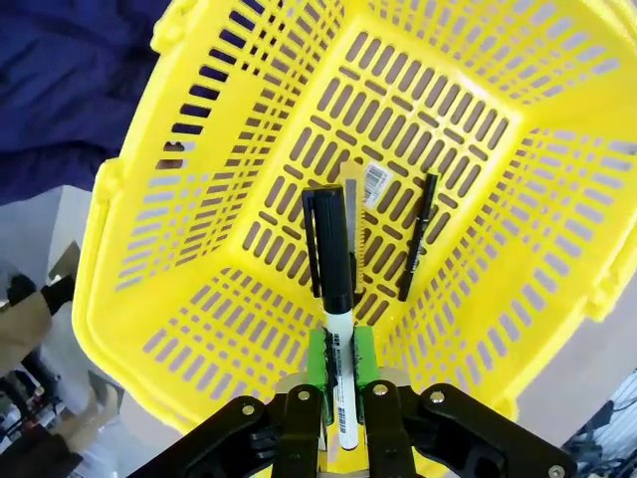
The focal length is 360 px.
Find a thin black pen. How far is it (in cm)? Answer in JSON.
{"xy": [416, 240], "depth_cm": 33.0}
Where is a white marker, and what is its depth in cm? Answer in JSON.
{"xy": [334, 298], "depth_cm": 13.4}
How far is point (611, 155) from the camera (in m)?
0.16
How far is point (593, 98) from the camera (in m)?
0.17
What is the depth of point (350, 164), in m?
0.32
